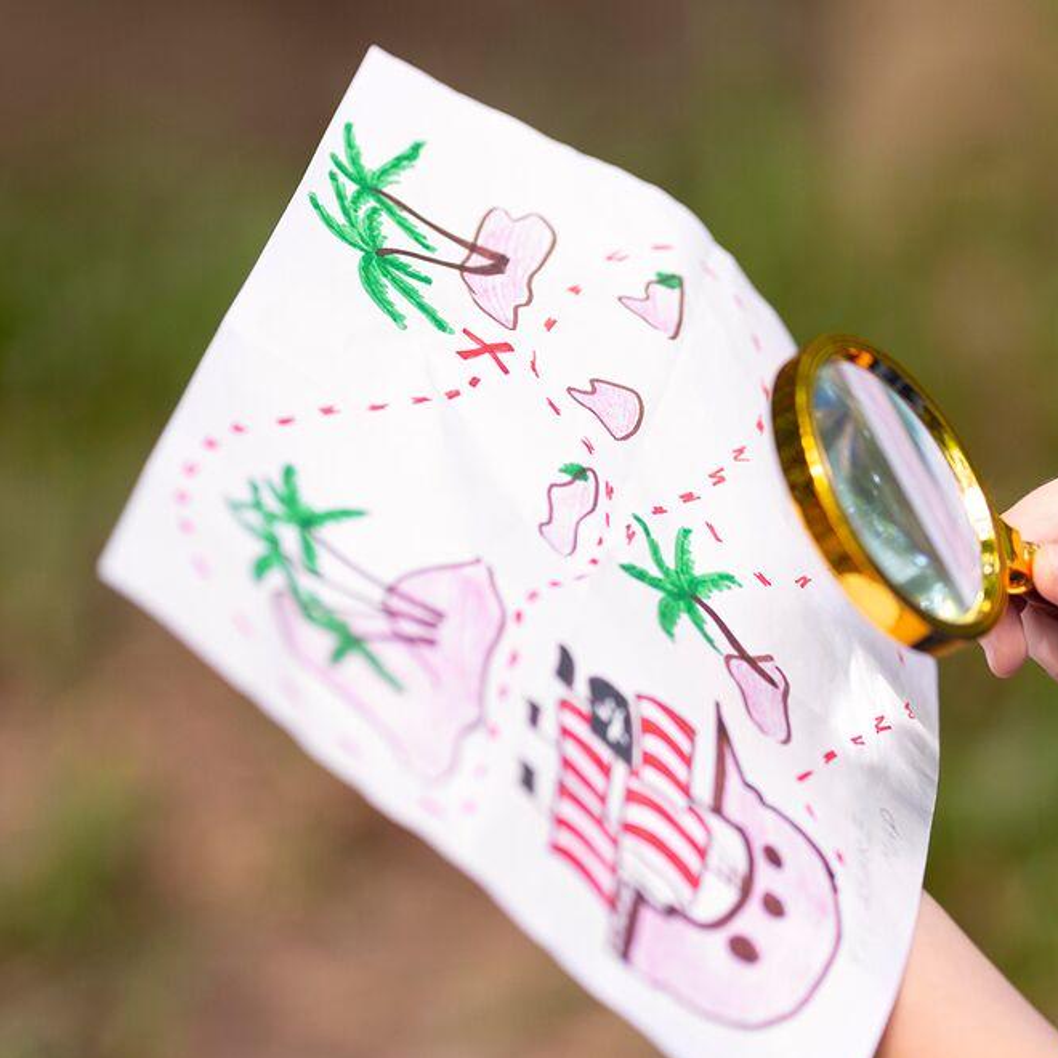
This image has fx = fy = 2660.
Looking at this photo, what's the depth of the gold magnifier rim?
[A] 492 mm
[B] 729 mm
[B] 729 mm
depth from camera for the surface at (781, 651)
[A] 2362 mm
[B] 795 mm
[C] 4072 mm
[D] 1371 mm
[B] 795 mm
Camera-to-magnifying glass range?
[A] 1210 mm
[B] 781 mm
[C] 504 mm
[B] 781 mm
